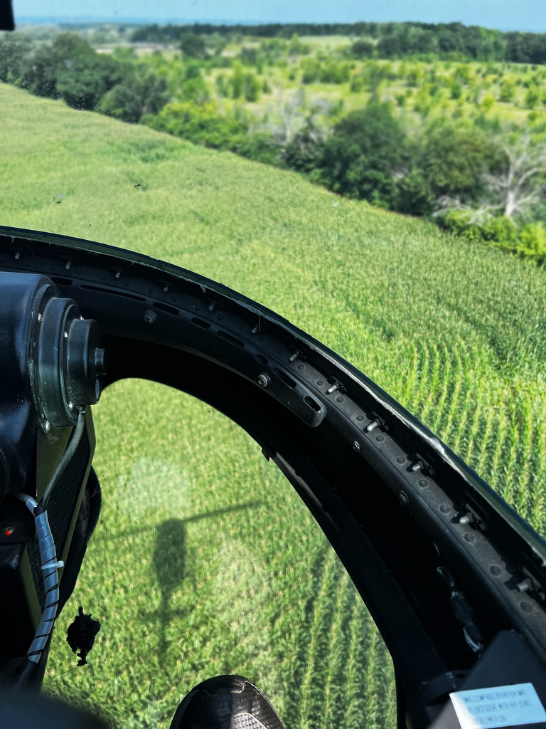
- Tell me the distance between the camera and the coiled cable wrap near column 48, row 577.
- 1218 mm
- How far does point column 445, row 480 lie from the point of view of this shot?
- 1151 mm
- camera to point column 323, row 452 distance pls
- 1369 mm
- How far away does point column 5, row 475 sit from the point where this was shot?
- 1147 mm
